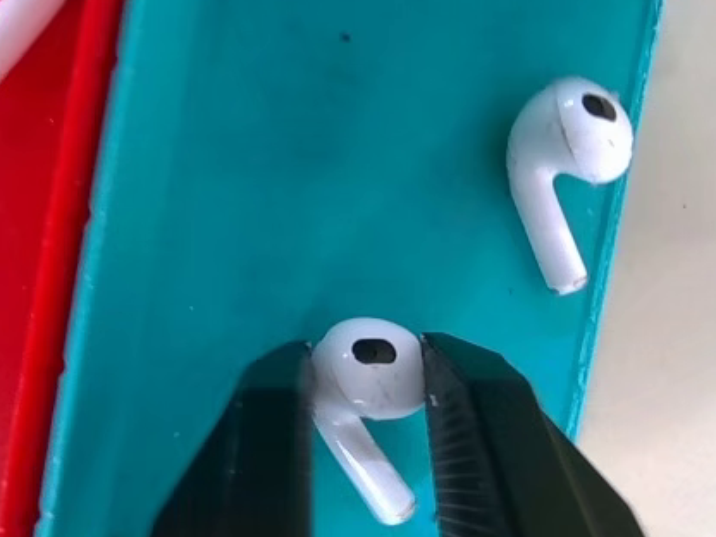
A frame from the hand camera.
Can you estimate how far the surface at (83, 472) is from the surface at (425, 226)? [centimetres] Return JSON. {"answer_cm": 6}
distance camera the surface at (510, 105)
[centimetres] Return JSON. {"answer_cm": 12}
Find the distance between the surface at (219, 2) and the camera. [centimetres] Return JSON. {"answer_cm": 10}
Which is nearer to the camera, would you say: the surface at (59, 365) or the surface at (248, 62)? Return JSON. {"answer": "surface at (59, 365)"}
